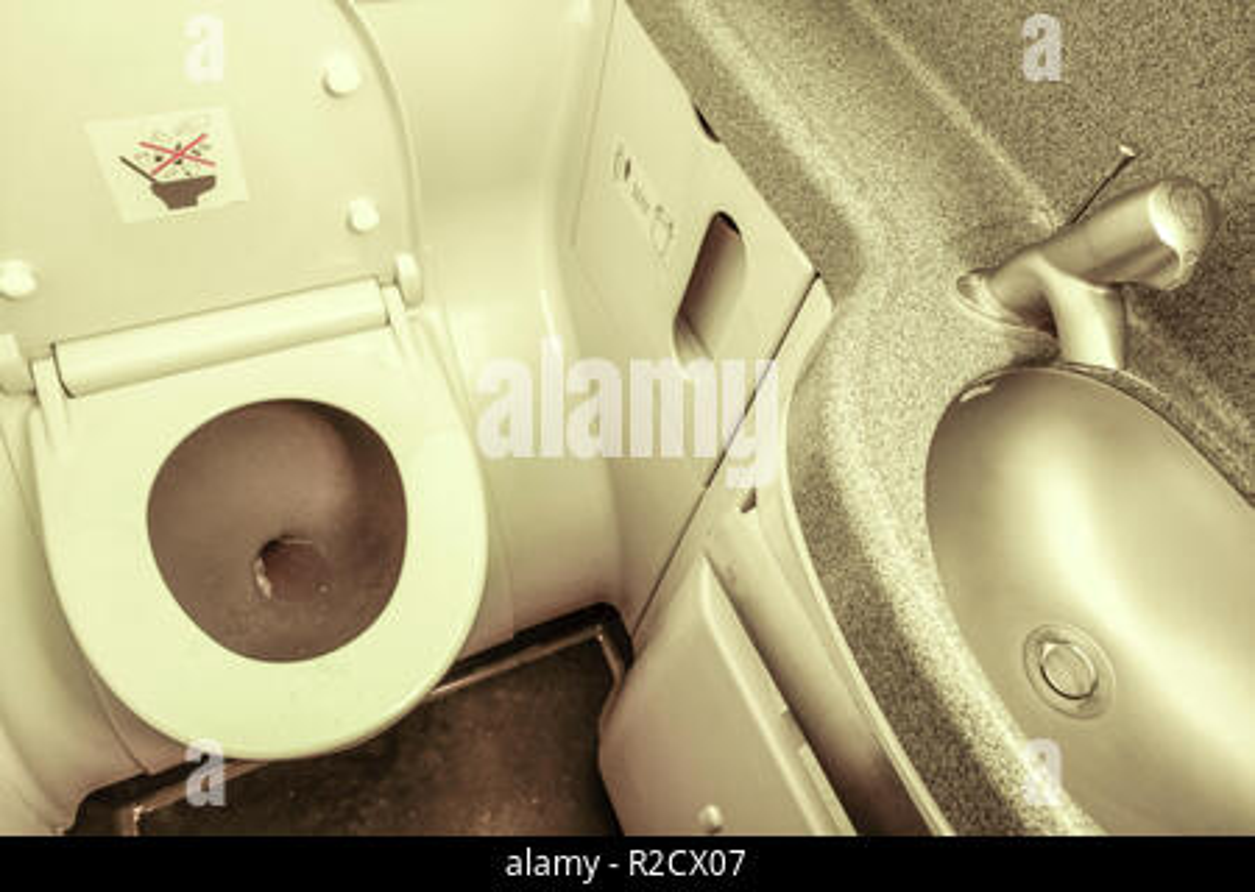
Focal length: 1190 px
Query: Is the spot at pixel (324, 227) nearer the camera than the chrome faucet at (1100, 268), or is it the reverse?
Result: Pretty sure it's the chrome faucet at (1100, 268).
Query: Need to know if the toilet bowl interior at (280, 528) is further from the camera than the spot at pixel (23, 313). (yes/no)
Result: yes
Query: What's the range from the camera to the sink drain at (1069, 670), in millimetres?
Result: That's 744 millimetres.
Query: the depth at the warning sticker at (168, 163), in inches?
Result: Somewhere near 35.3 inches.
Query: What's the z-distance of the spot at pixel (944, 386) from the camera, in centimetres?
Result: 71.5 centimetres, roughly.
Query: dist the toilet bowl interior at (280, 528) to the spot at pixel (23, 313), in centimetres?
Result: Just about 29.5 centimetres.
